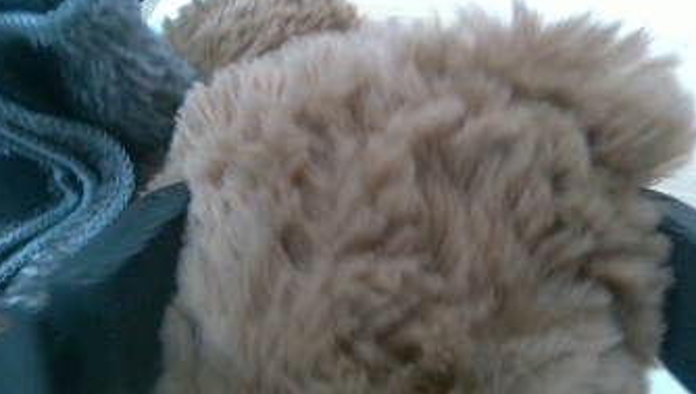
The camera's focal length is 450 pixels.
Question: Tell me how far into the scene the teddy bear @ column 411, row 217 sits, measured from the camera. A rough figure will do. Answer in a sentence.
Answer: The depth of the teddy bear @ column 411, row 217 is 7 centimetres.

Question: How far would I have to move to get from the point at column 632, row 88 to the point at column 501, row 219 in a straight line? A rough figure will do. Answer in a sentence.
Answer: The point at column 501, row 219 lies at a distance from the point at column 632, row 88 of about 3 centimetres.

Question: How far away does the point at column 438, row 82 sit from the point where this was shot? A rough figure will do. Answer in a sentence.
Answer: The point at column 438, row 82 has a depth from the camera of 8 centimetres.

